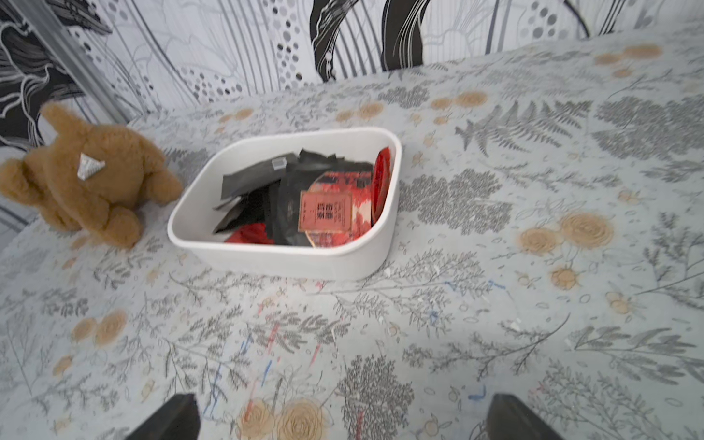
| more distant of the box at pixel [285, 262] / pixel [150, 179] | pixel [150, 179] |
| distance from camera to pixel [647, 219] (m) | 0.287 |
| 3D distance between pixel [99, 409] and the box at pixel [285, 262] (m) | 0.221 |
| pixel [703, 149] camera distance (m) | 0.319 |
